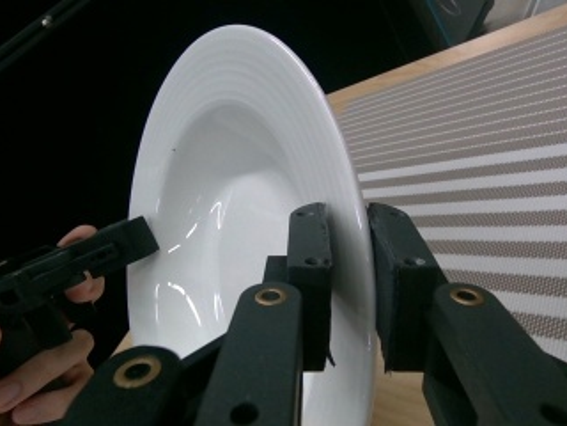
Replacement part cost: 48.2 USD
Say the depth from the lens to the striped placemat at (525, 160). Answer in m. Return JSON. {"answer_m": 0.254}
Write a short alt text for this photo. A black gripper holds a white dish by its rim beside a striped mat.
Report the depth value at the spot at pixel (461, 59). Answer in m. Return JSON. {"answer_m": 0.396}
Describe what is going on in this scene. A shiny white dish is tilted on its side, with its rim held between the two dark jaws of a gripper. On the left, a person's fingers are next to another black device that touches the dish. A striped mat lies on a wooden surface to the right, and the background is mostly dark.
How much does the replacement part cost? 48.2 USD
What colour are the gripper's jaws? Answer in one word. Black
